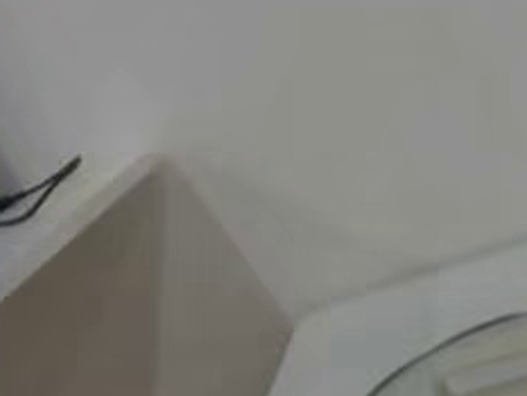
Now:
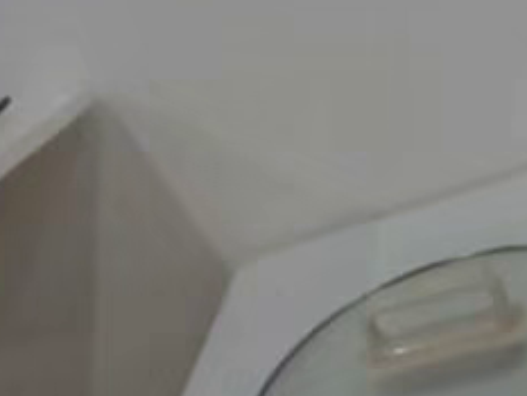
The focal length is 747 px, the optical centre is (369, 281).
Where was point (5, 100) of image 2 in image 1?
[77, 159]
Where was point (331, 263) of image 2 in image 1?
[393, 317]
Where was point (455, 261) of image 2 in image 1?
[521, 316]
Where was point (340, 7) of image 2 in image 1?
[401, 65]
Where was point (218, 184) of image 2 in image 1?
[280, 238]
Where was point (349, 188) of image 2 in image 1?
[410, 242]
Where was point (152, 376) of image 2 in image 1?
out of view
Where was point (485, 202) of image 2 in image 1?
out of view
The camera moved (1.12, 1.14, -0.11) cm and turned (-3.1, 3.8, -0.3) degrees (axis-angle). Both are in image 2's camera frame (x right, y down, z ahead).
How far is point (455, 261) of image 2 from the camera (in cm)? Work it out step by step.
Same point in image 1: (521, 316)
Lens distortion: small
Without the rotation = (521, 316) rotated by (3.1, -3.8, 0.3) degrees = (470, 276)
Disparity in x = 470 − 455 = 15 px
Pixels from centre = 470 − 369 = 101 px
Depth = (focal length × move right − pixels from centre × move ahead) / disparity = (747 × 1.12 − 101 × (-0.11)) / 15 = (836.64 − (-11.11)) / 15 = 847.75 / 15 = 56.5 cm
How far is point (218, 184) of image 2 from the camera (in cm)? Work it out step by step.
Same point in image 1: (280, 238)
Lens distortion: small
Without the rotation = (280, 238) rotated by (3.1, -3.8, 0.3) degrees = (229, 196)
Disparity in y = 196 − 184 = 12 px
Pixels from centre = 196 − 281 = -85 px
Depth = (focal length × move down − pixels from centre × move ahead) / disparity = (747 × 1.14 − (-85) × (-0.11)) / 12 = (851.58 − 9.35) / 12 = 842.23 / 12 = 70.2 cm
